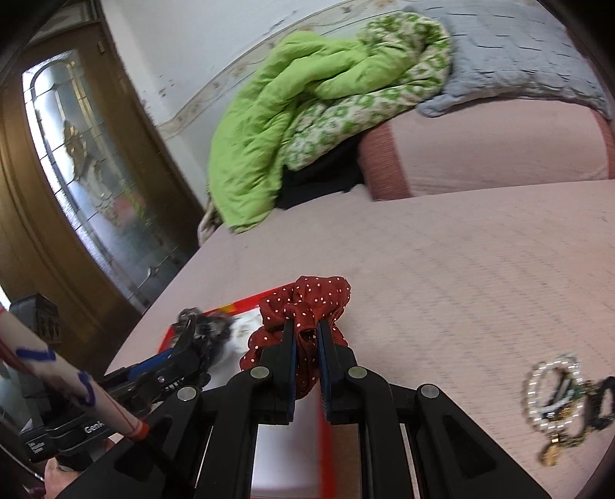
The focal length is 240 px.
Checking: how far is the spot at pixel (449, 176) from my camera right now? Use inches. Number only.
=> 15.8
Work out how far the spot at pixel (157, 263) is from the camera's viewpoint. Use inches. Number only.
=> 35.2
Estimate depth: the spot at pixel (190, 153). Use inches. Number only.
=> 39.5
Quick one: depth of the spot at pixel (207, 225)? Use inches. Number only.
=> 31.4
